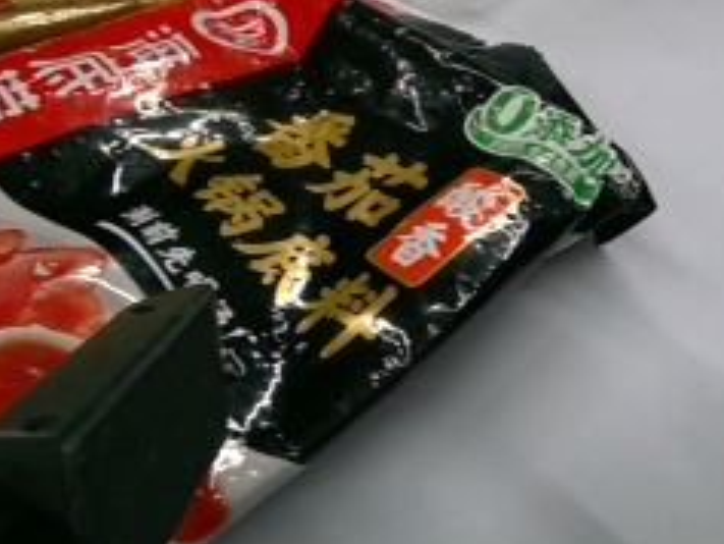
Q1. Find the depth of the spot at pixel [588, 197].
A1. 137 mm

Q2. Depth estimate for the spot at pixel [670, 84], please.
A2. 207 mm

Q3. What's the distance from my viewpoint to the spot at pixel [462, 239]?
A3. 132 mm

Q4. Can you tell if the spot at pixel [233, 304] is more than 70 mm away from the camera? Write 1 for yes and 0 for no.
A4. 1

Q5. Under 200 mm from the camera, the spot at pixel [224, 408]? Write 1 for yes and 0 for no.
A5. 1

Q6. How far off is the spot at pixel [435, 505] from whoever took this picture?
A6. 128 mm

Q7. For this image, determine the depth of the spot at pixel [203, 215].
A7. 145 mm

